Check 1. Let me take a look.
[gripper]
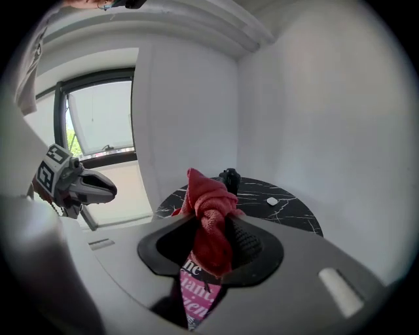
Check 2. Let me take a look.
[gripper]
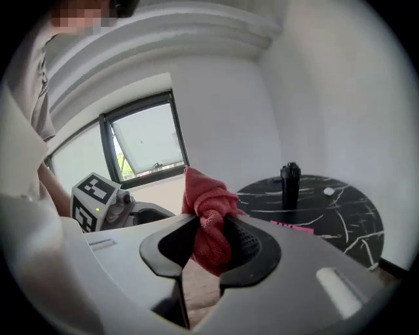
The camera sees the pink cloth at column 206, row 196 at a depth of 0.098 m.
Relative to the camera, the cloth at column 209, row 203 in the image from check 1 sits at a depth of 0.096 m.
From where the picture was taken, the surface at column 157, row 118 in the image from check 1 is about 0.677 m away.
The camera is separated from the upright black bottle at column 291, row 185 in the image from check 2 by 0.351 m.
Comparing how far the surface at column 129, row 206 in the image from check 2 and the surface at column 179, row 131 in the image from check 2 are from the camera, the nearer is the surface at column 129, row 206 in the image from check 2.
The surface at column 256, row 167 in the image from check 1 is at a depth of 1.038 m.
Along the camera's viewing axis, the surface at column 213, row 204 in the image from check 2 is 0.094 m out.
